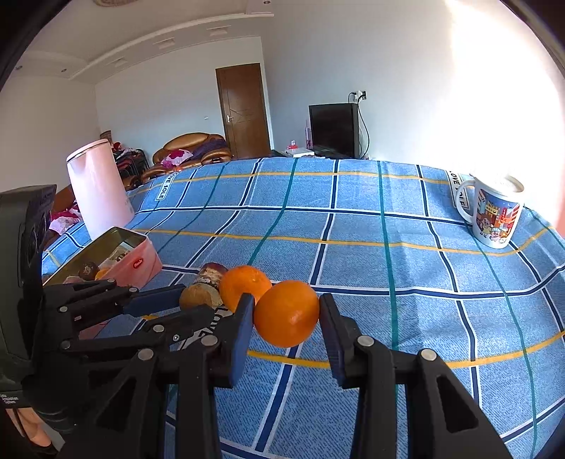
Operator: Is it the spot at (399, 141) or the spot at (210, 142) that's closer to the camera?
Robot: The spot at (399, 141)
Operator: Find the depth of the spot at (239, 150).
Robot: Approximately 4045 millimetres
Operator: What's the depth of the spot at (244, 62) in this frame?
Robot: Approximately 3075 millimetres
Operator: Camera-to-spot at (141, 193) range?
Robot: Approximately 491 millimetres
